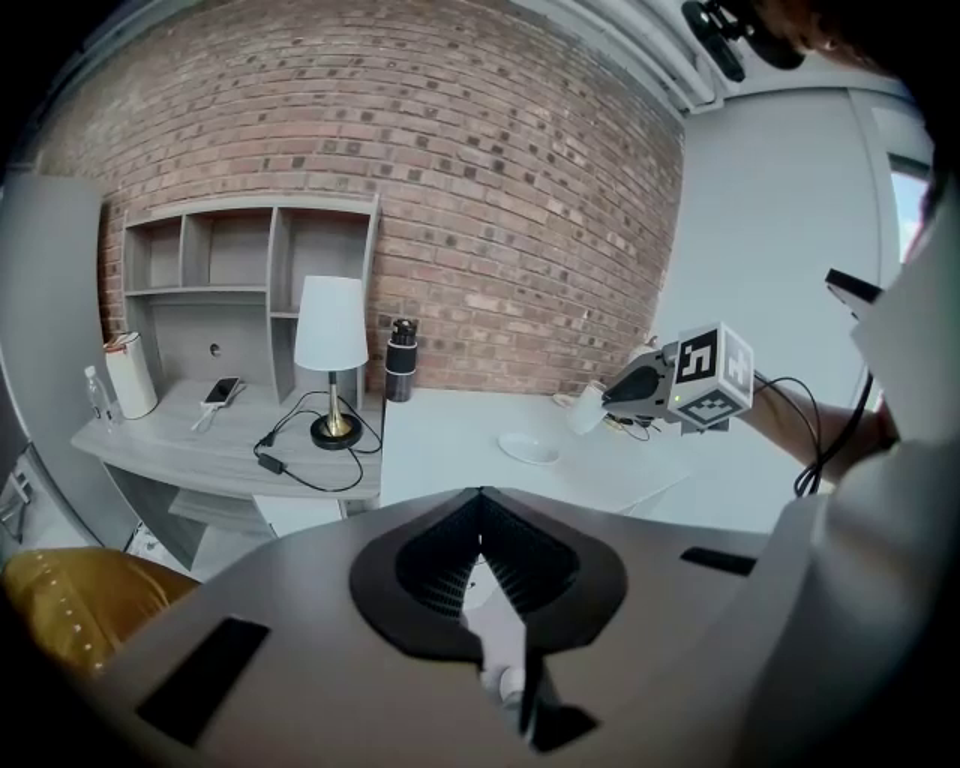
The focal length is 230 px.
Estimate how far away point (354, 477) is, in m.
0.420
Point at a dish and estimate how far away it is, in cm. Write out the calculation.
Pixel: (530, 447)
Opposite edges: (498, 436), (553, 461)
Span in the image = √((553 − 498)² + (461 − 436)²) = 60 px
Physical span ≈ 16.5 cm
Distance = focal length × physical span / span in the image = 230 × 16.5 / 60 = 63.2 cm
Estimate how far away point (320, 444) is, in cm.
45.9
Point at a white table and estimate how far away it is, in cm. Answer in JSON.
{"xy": [450, 426], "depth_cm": 64.3}
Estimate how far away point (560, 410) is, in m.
0.916
